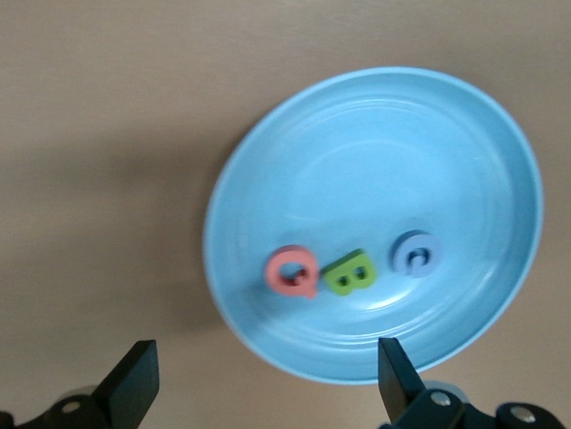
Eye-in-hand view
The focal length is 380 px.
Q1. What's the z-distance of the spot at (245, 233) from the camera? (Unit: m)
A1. 0.221 metres

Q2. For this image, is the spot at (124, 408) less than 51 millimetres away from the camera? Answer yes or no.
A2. no

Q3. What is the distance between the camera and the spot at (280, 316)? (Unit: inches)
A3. 9.5 inches

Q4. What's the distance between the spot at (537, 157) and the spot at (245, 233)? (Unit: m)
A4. 0.190 metres

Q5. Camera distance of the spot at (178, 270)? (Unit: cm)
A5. 23.5 centimetres

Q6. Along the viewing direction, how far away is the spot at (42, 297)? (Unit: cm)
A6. 23.2 centimetres

